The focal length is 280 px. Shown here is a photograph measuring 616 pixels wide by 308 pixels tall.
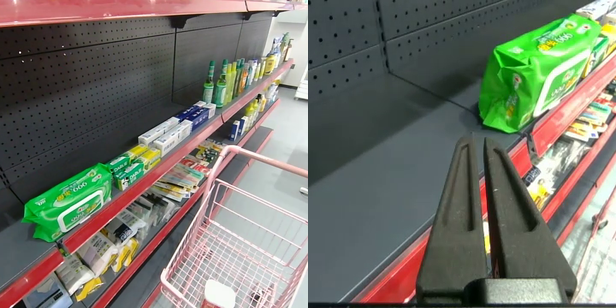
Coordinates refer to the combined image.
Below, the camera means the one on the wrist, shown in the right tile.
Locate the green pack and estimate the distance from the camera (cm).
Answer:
(540, 69), 32.6 cm

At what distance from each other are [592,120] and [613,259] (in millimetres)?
611

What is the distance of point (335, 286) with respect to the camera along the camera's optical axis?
0.24 metres

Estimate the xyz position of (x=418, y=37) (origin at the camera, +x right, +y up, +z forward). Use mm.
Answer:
(-89, 239, 587)

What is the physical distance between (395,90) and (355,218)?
10.91 inches

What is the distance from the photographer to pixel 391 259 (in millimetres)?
261

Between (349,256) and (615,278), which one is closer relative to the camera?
(349,256)

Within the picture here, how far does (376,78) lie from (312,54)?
0.12 meters

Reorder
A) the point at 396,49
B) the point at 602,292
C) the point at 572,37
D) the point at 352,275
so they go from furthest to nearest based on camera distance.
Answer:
the point at 602,292 → the point at 396,49 → the point at 572,37 → the point at 352,275

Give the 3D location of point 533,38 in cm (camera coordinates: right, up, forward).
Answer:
(9.5, 15.2, 37.8)

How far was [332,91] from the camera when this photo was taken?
49.1 cm

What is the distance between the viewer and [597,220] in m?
1.20

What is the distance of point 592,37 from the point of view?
39.7 centimetres

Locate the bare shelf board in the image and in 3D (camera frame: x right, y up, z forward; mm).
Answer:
(347, 197), at (-129, -49, 317)

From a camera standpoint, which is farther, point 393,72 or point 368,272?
point 393,72

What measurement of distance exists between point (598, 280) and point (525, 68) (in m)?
1.13

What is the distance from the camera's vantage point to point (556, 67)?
0.34 meters

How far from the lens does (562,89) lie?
1.313ft

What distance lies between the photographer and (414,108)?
45.3cm
